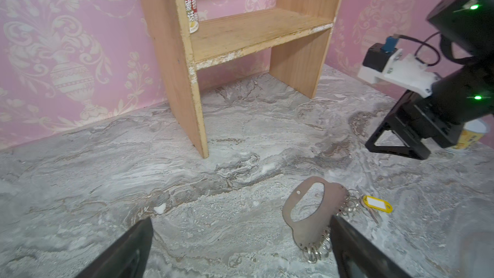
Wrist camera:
1. Right or left: which way to slide the gripper toward the yellow plastic key tag?
1: left
2: right
2
2. how much further forward from the jaw tips to the yellow plastic key tag
1: 12 cm
2: 18 cm
2
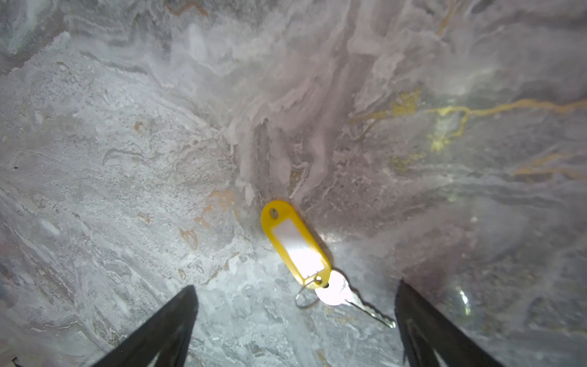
3. Right or left: which way to slide the gripper toward the small key?
1: left
2: right
2
4. how much further forward from the jaw tips to the small key
Give it in cm. A rough figure will do.
1 cm
